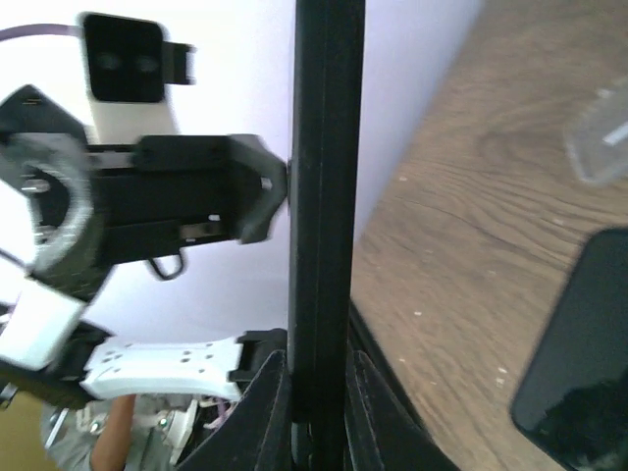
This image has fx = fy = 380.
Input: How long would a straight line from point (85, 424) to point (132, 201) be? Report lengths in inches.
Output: Roughly 43.9 in
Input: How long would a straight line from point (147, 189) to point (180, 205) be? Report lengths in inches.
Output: Roughly 0.8 in
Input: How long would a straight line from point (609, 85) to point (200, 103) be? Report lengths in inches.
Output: Roughly 22.3 in
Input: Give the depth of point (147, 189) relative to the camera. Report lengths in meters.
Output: Roughly 0.216 m
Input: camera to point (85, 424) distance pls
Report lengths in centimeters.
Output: Roughly 104.0 cm
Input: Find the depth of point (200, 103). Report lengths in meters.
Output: Roughly 0.656 m
